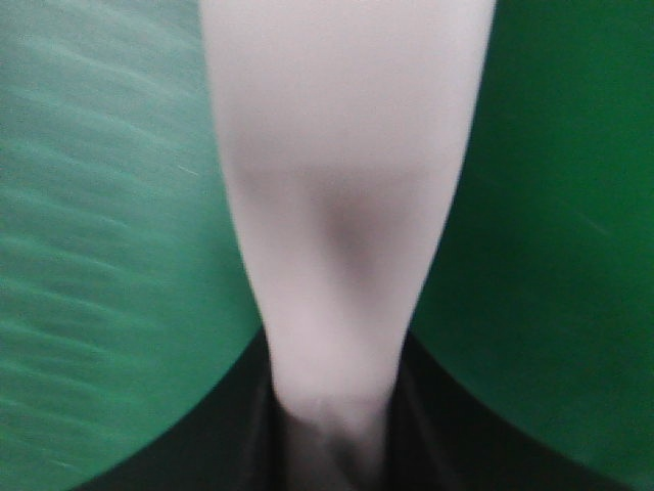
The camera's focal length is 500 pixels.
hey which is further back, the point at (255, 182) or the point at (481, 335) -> The point at (481, 335), by depth.
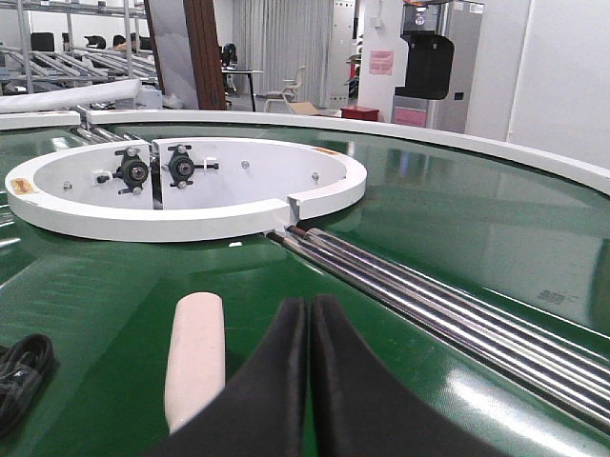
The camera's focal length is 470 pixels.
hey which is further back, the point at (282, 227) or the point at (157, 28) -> The point at (157, 28), by depth.
